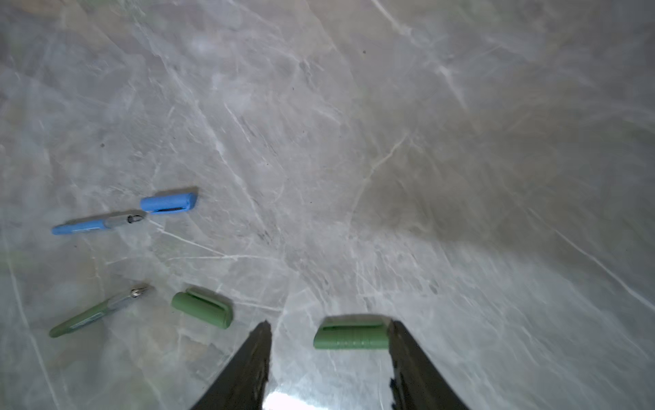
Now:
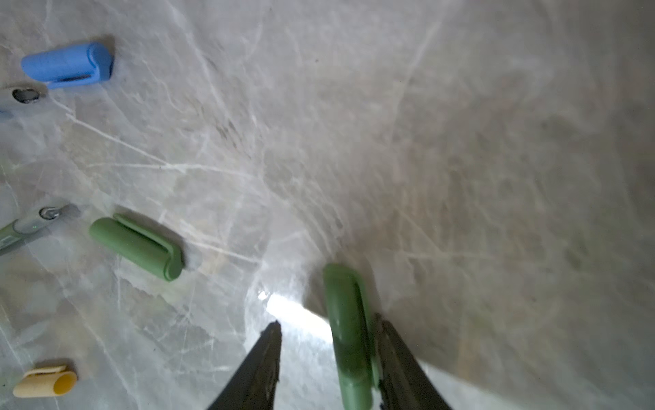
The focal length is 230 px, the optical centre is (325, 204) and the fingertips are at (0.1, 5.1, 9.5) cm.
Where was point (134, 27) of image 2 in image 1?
[211, 183]
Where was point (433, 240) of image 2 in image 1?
[373, 286]
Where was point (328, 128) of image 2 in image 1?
[318, 233]
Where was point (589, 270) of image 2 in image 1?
[440, 293]
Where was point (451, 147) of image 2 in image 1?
[374, 240]
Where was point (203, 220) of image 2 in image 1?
[246, 288]
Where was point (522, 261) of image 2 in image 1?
[413, 292]
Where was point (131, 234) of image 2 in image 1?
[200, 301]
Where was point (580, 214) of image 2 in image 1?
[431, 267]
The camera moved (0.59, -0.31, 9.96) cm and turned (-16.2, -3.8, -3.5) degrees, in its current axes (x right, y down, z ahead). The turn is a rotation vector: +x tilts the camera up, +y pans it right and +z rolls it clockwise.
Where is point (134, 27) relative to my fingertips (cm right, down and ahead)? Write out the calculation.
Same point in image 1: (211, 183)
Lens distortion: small
With the camera's turn undone = (211, 183) rotated by (16.2, 3.8, 3.5) degrees = (226, 109)
Shift in x = 226 - 134 = 92 px
Pixels from centre = 226 - 325 = -99 px
Depth = (focal length * move right - pixels from centre * move ahead) / shift = (230 * 0.59 - (-99) * 9.96) / 92 = (135.7 - (-986.04)) / 92 = 1121.74 / 92 = 12.2 cm
Right of the camera: about -10.2 cm
Down from the camera: about -8.7 cm
From the fingertips = (right, down, depth) - fingertips = (-10.2, -8.7, 12.2) - (0.1, 5.1, 9.5) = (-10.3, -13.8, 2.7) cm
Between the fingers? no
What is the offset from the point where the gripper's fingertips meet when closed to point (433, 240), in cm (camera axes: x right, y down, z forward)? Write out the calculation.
Same point in image 1: (373, 286)
Lens distortion: small
With the camera's turn undone = (373, 286) rotated by (16.2, 3.8, 3.5) degrees = (383, 222)
Shift in x = 383 - 433 = -50 px
Pixels from centre = 383 - 325 = 58 px
Depth = (focal length * move right - pixels from centre * move ahead) / shift = (230 * 0.59 - 58 * 9.96) / (-50) = (135.7 - 577.68) / (-50) = -441.98 / (-50) = 8.8 cm
Right of the camera = (x - centre x) * depth / focal length = (433 - 325) * 8.8 / 230 = 4.1 cm
Down from the camera = (y - centre y) * depth / focal length = (240 - 204) * 8.8 / 230 = 1.4 cm
From the fingertips = (right, down, depth) - fingertips = (4.1, 1.4, 8.8) - (0.1, 5.1, 9.5) = (4.0, -3.7, -0.7) cm
Between the fingers? no
